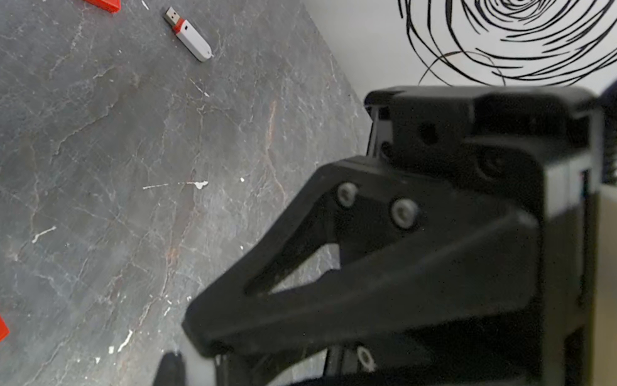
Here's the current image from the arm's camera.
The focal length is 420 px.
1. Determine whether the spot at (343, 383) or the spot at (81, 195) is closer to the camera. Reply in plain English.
The spot at (343, 383) is the nearer one.
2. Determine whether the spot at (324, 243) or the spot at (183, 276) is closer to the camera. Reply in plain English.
The spot at (324, 243) is the nearer one.
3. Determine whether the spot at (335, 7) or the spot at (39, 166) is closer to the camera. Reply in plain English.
The spot at (39, 166) is the nearer one.
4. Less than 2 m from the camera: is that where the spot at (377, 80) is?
Yes.
